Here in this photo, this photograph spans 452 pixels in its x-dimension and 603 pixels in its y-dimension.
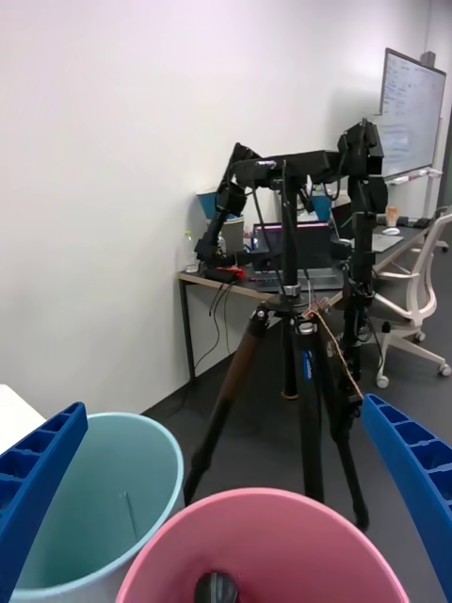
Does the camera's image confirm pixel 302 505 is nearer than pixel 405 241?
Yes

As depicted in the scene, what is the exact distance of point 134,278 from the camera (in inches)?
66.50

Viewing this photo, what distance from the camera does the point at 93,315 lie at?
1568 millimetres

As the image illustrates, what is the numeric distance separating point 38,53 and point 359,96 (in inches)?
102.37

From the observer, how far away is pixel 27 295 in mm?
1338

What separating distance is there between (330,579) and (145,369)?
5.489ft

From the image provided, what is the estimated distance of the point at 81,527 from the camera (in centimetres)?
38.4

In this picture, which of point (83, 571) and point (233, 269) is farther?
point (233, 269)

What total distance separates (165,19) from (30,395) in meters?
1.626

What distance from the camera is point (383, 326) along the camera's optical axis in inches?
89.04

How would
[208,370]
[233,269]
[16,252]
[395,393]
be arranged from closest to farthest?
1. [16,252]
2. [233,269]
3. [395,393]
4. [208,370]

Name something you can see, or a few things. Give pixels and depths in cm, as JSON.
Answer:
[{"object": "cap", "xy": [217, 589], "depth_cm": 28.1}]

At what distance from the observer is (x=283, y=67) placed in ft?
7.092

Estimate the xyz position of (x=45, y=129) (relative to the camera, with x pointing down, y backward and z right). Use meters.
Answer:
(-0.606, -1.267, -0.610)

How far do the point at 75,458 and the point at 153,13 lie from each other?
1744 millimetres

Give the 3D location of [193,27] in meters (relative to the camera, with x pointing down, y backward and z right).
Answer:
(-1.239, -1.634, -0.128)

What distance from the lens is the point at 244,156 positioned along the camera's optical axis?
80.0 cm

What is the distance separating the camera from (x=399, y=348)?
2413 mm
